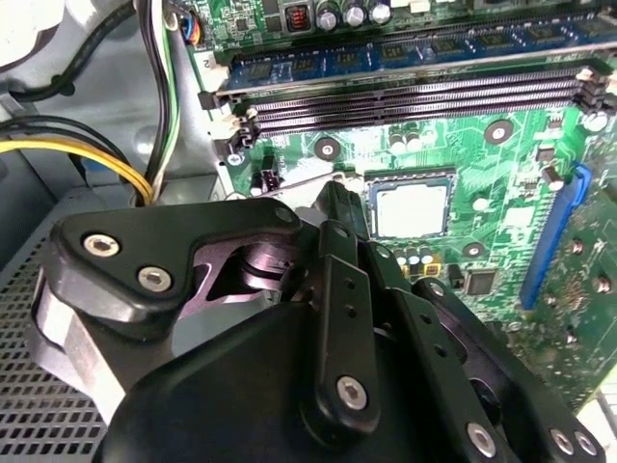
what is distance between the motherboard at (501, 174) and point (286, 121)
A. 148 mm
B. 106 mm

B.

Now determine: the motherboard at (501, 174) or point (493, 243), which is farther from the camera?
A. point (493, 243)
B. the motherboard at (501, 174)

A.

State how much farther from the camera the cpu at (410, 206) is than point (296, 258).
A. 275 mm
B. 79 mm
C. 42 mm
D. 147 mm

B.

Please compute the straight-line distance between point (301, 276) and the cpu at (410, 206).
A. 102 mm
B. 171 mm

A.

Next: point (510, 190) or point (286, 121), which is closer to the camera?
A. point (286, 121)
B. point (510, 190)

A.

I need the depth offset of point (301, 276) relative to point (99, 391), please.
A. 42 mm
B. 88 mm

A.

Please tell me the depth of point (202, 152) as seen from the camera.
A. 114 mm
B. 193 mm
C. 325 mm
D. 68 mm

B.

what's the real distance point (510, 190) to point (296, 258)
A. 132 mm
B. 267 mm

A.

